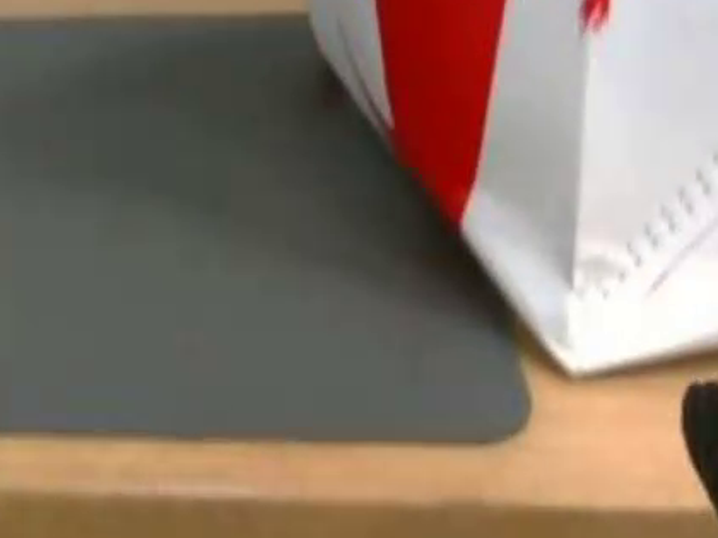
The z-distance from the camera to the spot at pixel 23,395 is 23 centimeters.
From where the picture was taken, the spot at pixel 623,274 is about 24 centimeters away.
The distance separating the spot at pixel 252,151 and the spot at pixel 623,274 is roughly 19 centimeters.
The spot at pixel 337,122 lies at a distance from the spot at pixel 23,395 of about 22 centimeters.
